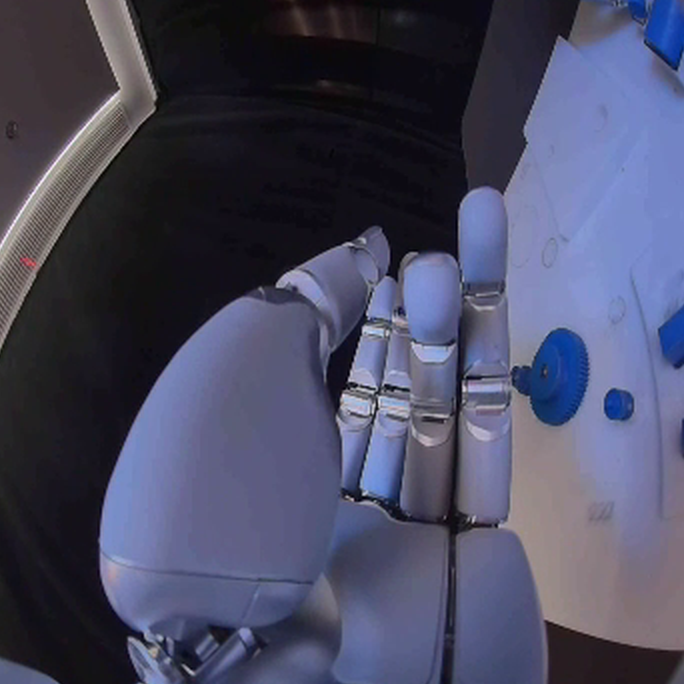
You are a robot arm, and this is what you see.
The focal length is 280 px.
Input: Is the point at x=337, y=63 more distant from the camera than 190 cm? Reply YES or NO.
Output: NO
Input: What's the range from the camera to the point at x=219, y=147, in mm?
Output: 935 mm
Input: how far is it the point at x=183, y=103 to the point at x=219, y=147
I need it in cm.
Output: 54.6 cm
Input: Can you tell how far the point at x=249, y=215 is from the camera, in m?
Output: 0.810 m
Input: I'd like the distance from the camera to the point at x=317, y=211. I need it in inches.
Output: 32.1 in
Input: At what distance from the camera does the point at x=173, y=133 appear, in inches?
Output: 39.3 in
